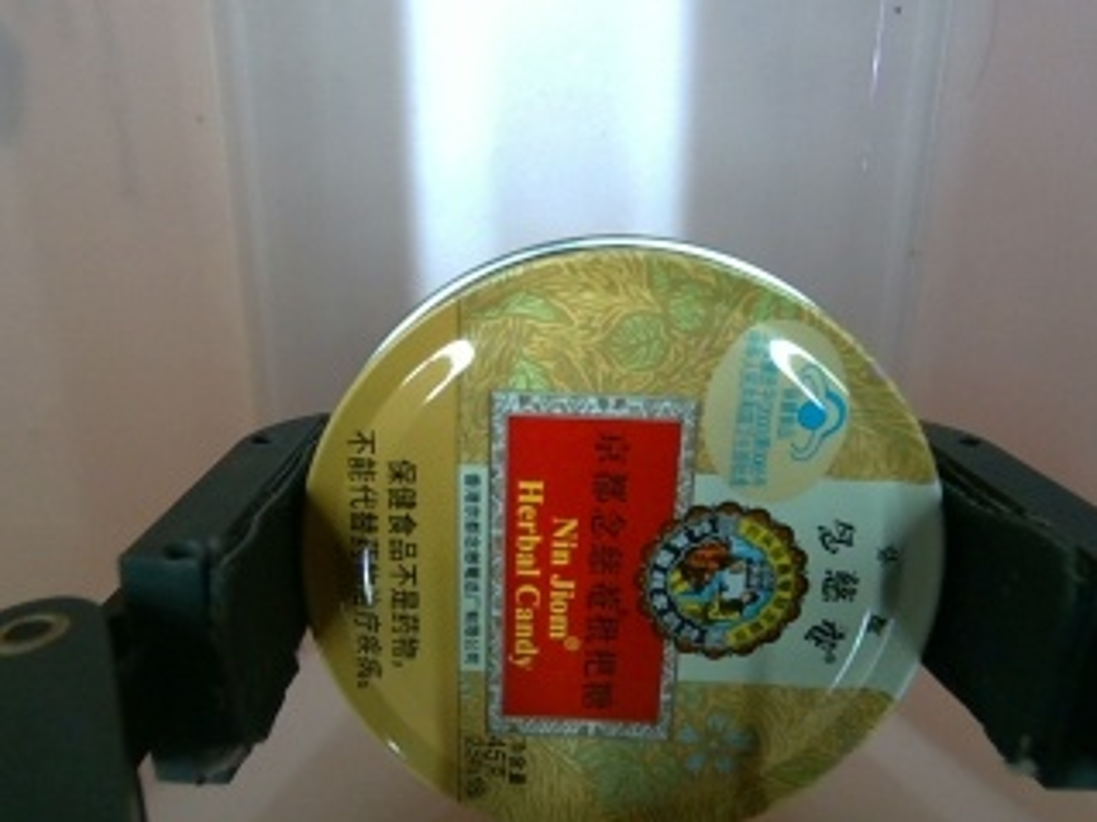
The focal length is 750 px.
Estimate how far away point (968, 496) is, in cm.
7.3
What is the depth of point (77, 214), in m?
0.156
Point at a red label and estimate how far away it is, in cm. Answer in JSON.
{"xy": [589, 466], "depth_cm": 7.0}
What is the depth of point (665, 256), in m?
0.067
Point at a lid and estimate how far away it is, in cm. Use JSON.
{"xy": [624, 510], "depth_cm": 7.1}
